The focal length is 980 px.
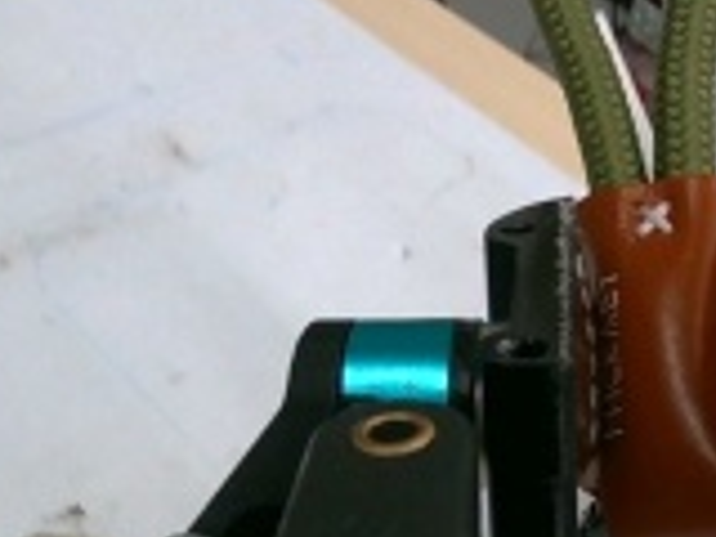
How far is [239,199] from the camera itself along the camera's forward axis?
420 millimetres

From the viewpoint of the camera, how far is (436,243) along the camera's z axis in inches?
15.92

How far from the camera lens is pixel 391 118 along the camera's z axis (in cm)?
46.6

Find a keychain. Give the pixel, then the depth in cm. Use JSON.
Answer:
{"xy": [669, 355], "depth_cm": 10.1}

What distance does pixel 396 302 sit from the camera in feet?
1.248

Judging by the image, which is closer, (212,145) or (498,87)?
(212,145)

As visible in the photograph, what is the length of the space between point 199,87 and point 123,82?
0.106 ft

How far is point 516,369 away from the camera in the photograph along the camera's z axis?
0.084 metres

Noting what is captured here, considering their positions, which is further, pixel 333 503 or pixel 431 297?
pixel 431 297

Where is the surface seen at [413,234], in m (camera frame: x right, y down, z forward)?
(0.024, -0.014, 0.409)

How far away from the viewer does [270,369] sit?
0.355 m

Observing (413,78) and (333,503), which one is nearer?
(333,503)

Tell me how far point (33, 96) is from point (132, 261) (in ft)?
0.375

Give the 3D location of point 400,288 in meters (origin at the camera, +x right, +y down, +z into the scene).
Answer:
(0.018, 0.008, 0.386)

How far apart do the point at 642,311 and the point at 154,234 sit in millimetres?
319

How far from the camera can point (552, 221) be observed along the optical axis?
0.357 ft

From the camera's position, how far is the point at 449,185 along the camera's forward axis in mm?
432
